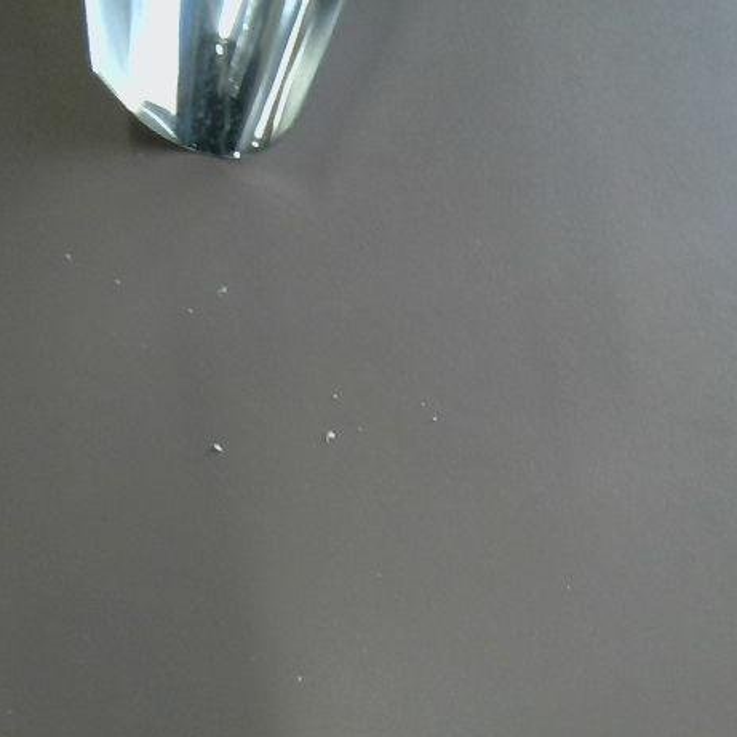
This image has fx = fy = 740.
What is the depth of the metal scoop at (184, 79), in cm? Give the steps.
Real size: about 6.8 cm
Opposite edges: (101, 79), (312, 79)
Apparent size = 312 - 101 = 211 px
Depth = focal length * real size / apparent size = 740 * 6.8 / 211 = 23.8 cm
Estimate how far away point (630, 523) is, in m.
0.277
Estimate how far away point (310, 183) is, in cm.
26.6
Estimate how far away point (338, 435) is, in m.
0.268
